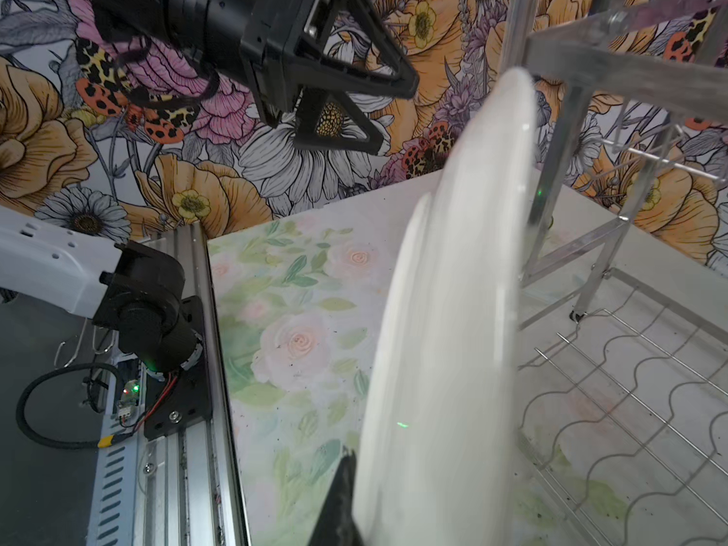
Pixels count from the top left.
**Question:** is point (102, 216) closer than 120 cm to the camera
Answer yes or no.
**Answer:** yes

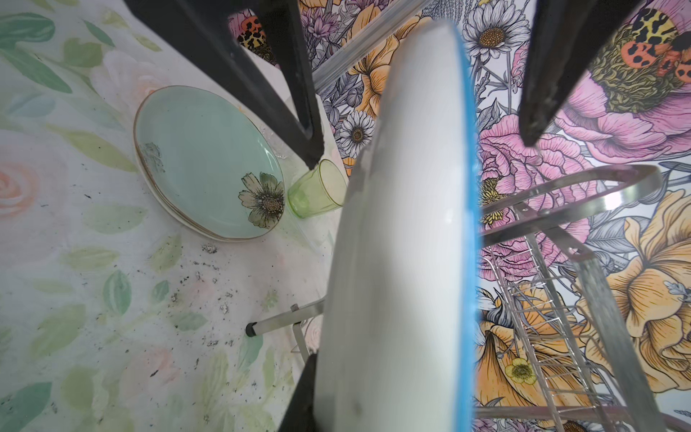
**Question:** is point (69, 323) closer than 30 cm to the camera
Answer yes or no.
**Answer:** yes

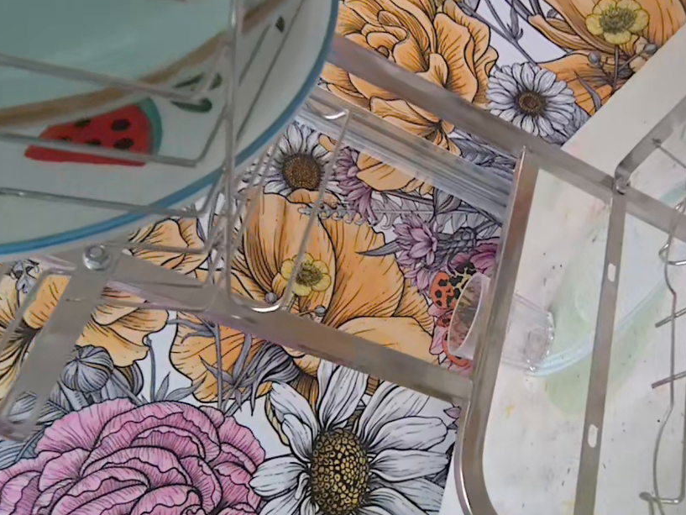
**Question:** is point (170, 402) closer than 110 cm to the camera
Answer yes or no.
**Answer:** yes

